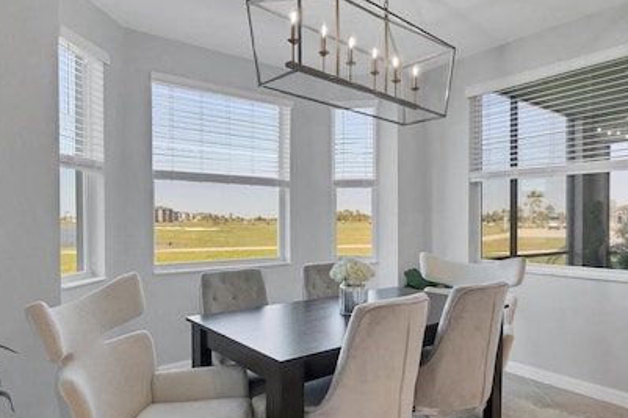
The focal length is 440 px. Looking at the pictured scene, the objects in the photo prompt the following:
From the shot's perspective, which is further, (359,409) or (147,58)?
(147,58)

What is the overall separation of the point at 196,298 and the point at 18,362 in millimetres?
1574

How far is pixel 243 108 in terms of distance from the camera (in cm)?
415

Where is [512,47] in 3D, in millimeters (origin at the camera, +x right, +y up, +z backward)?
(1674, 1366, -3892)

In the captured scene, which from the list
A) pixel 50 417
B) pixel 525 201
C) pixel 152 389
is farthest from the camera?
pixel 525 201

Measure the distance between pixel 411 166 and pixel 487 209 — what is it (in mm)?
818

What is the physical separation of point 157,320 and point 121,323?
1.69 meters

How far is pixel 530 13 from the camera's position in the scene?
11.1 feet

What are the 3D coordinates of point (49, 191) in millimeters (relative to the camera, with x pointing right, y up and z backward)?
(-1510, 96, -2433)

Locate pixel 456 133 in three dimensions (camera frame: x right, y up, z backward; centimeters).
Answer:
(133, 71, -429)

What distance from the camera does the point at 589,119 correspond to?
3.53 m

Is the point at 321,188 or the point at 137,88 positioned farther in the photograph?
the point at 321,188

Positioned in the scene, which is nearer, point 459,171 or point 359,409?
point 359,409

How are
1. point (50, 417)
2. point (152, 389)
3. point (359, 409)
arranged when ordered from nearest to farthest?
point (359, 409), point (152, 389), point (50, 417)

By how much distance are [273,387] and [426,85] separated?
12.2 ft

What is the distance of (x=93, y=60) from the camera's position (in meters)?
3.10

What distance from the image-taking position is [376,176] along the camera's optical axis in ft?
15.1

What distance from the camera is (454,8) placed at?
10.7 feet

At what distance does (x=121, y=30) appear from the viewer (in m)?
3.37

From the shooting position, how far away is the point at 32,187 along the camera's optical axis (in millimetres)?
2365

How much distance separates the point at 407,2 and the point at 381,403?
2648 millimetres

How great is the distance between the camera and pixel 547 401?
10.7 feet

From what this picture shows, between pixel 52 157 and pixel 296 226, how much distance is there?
2350mm
